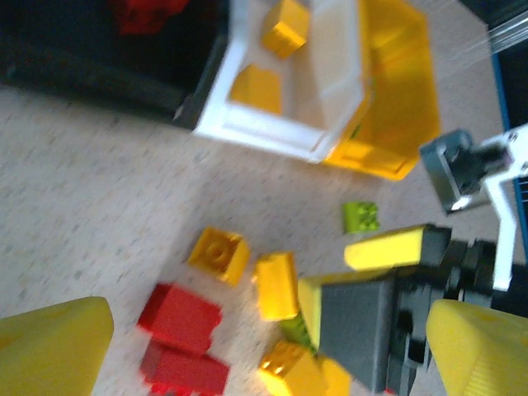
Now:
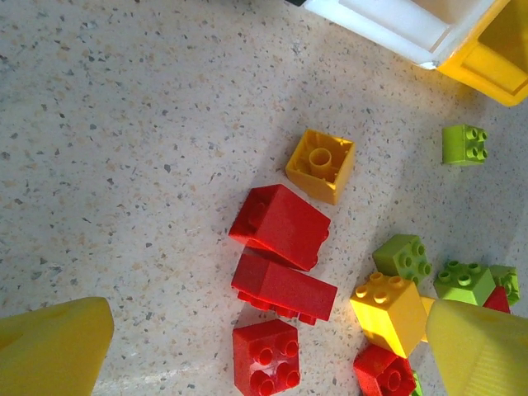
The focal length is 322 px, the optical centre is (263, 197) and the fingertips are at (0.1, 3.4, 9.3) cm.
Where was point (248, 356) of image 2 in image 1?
out of view
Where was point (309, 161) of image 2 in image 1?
[207, 254]
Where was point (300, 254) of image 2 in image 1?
[194, 341]
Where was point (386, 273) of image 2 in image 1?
[291, 340]
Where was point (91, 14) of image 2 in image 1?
[10, 157]
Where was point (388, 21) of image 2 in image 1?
[271, 134]
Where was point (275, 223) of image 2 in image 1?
[167, 318]
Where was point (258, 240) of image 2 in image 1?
[155, 333]
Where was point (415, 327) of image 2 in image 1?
[312, 391]
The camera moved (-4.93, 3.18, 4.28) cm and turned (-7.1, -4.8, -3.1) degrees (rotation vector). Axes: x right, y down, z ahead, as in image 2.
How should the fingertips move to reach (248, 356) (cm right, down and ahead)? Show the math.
Same point in image 1: out of view, so can't triangulate
Depth: about 16.4 cm
Right of the camera = (x - centre x) * depth / focal length = (248 - 263) * 16.4 / 322 = -0.8 cm
Down from the camera = (y - centre y) * depth / focal length = (356 - 197) * 16.4 / 322 = 8.1 cm
Offset = (right, down, depth) - fingertips = (-0.8, 8.1, 16.4) - (0.1, 3.4, 9.3) = (-0.9, 4.7, 7.1) cm
If I closed now, would that point be between the fingertips? no
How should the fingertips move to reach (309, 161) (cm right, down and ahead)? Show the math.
Same point in image 1: (207, 254)
Lens distortion: small
Without the rotation = (207, 254) rotated by (7.1, 4.8, 3.1) degrees = (233, 211)
Parallax in x = 233 - 309 = -76 px
Pixels from centre = 233 - 263 = -30 px
Depth = (focal length * move right - pixels from centre * move ahead) / parallax = (322 * (-4.93) - (-30) * 4.28) / (-76) = (-1587.46 - (-128.4)) / (-76) = -1459.06 / (-76) = 19.2 cm
Right of the camera = (x - centre x) * depth / focal length = (309 - 263) * 19.2 / 322 = 2.7 cm
Down from the camera = (y - centre y) * depth / focal length = (161 - 197) * 19.2 / 322 = -2.1 cm
Offset = (right, down, depth) - fingertips = (2.7, -2.1, 19.2) - (0.1, 3.4, 9.3) = (2.6, -5.5, 9.9) cm
If I closed now, would that point be between the fingertips? no
